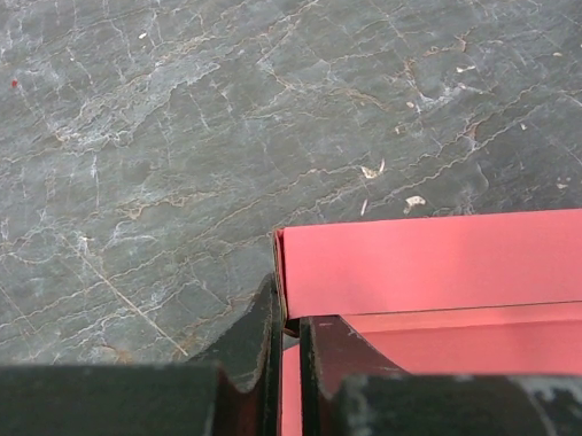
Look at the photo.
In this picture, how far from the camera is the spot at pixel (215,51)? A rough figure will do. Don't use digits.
Twenty-five centimetres.
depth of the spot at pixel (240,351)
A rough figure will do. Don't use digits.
Nine centimetres.
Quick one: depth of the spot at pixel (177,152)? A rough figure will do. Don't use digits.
Twenty-three centimetres.
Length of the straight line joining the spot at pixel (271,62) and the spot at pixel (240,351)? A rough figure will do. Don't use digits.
Nineteen centimetres.
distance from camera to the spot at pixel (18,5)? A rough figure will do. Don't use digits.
Twenty-nine centimetres.
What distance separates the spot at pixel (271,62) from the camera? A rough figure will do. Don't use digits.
Twenty-four centimetres.
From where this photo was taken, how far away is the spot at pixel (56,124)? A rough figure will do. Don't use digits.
Twenty-five centimetres.
